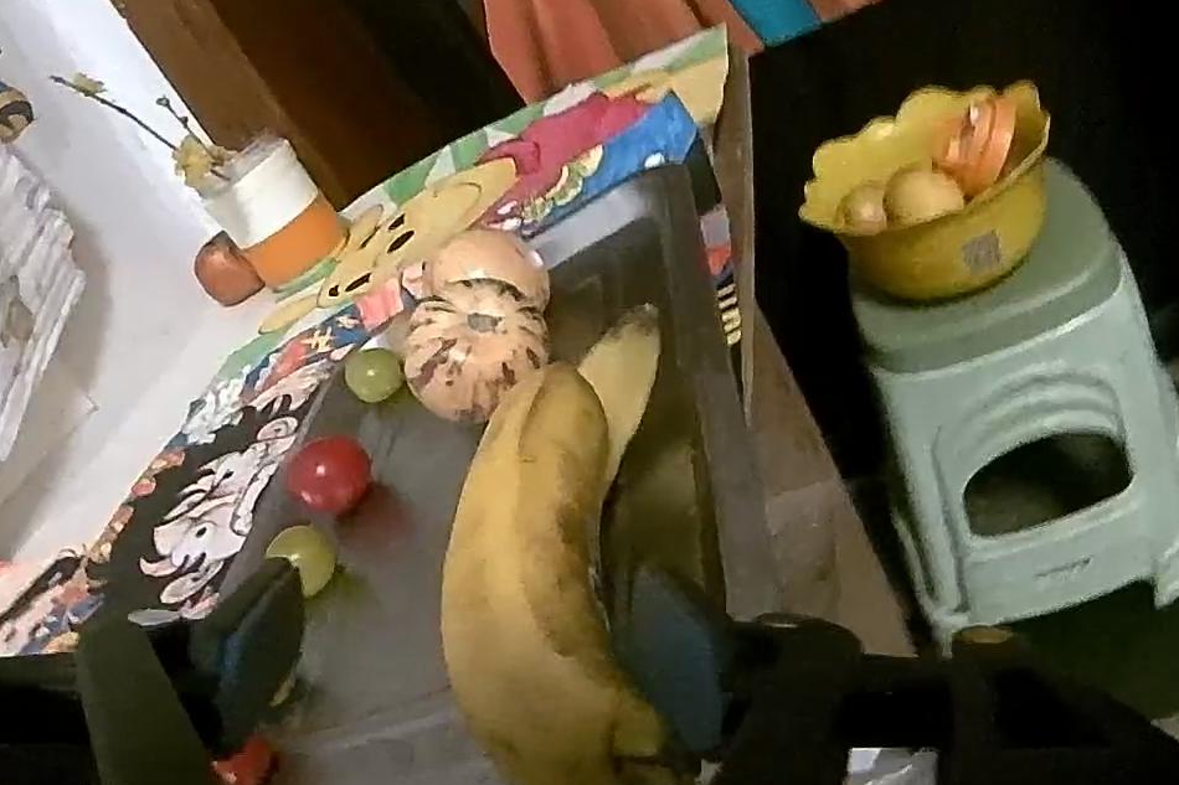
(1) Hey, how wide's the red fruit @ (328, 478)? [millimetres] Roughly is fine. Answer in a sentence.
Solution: The span of the red fruit @ (328, 478) from edge to edge is 31 mm.
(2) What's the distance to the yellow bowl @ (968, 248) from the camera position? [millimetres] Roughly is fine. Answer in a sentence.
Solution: The camera sees the yellow bowl @ (968, 248) at a depth of 601 mm.
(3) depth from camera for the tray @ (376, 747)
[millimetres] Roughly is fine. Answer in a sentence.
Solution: The tray @ (376, 747) sits 232 mm from the camera.
